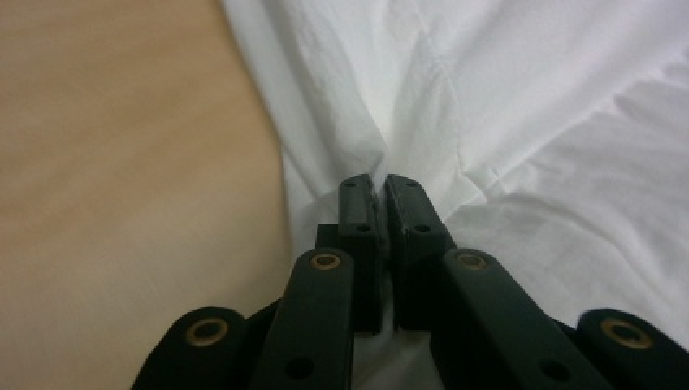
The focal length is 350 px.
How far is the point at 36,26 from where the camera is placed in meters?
0.16

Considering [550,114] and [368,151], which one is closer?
[368,151]

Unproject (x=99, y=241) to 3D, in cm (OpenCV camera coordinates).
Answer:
(-8.3, 1.6, 11.8)

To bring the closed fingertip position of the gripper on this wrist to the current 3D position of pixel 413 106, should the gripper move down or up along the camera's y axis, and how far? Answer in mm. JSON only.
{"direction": "up", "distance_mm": 32}

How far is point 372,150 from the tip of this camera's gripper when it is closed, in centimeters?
1.7

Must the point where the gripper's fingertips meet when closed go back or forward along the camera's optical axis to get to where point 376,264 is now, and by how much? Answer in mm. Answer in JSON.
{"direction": "back", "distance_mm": 27}

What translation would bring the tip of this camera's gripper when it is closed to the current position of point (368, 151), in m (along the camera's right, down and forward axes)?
(0.003, -0.010, 0.012)

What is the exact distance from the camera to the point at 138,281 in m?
0.12

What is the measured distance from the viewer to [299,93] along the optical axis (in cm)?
13.3

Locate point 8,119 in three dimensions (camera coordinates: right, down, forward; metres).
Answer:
(-0.130, -0.029, 0.136)

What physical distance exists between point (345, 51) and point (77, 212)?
0.11 metres

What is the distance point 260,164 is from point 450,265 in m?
0.08

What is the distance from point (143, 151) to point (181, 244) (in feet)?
0.14

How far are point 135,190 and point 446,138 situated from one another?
121 millimetres

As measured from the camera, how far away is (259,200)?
0.415 feet

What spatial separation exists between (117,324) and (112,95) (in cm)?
9.4

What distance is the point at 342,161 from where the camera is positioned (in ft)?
0.40

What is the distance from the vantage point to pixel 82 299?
0.11m

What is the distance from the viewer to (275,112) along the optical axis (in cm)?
13.5

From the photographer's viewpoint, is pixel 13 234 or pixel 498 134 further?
pixel 498 134

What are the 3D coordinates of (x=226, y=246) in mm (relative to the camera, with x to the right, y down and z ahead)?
(-42, 18, 125)

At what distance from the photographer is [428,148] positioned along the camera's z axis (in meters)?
0.14

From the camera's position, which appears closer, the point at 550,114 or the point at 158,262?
the point at 158,262

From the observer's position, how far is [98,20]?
162mm
